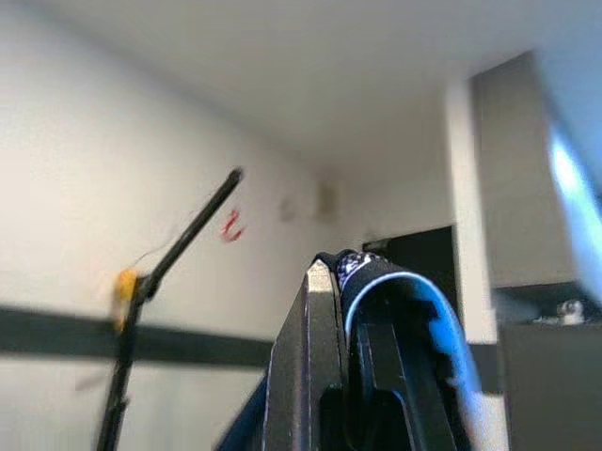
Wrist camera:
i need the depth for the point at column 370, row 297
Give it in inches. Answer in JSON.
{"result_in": 3.0}
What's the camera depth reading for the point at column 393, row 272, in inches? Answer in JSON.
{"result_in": 2.9}
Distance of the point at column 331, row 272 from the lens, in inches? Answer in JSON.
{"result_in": 3.5}
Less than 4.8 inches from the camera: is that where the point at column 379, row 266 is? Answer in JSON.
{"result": true}
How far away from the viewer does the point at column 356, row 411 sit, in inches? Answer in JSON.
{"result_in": 2.5}
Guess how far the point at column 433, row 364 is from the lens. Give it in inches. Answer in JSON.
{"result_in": 2.7}
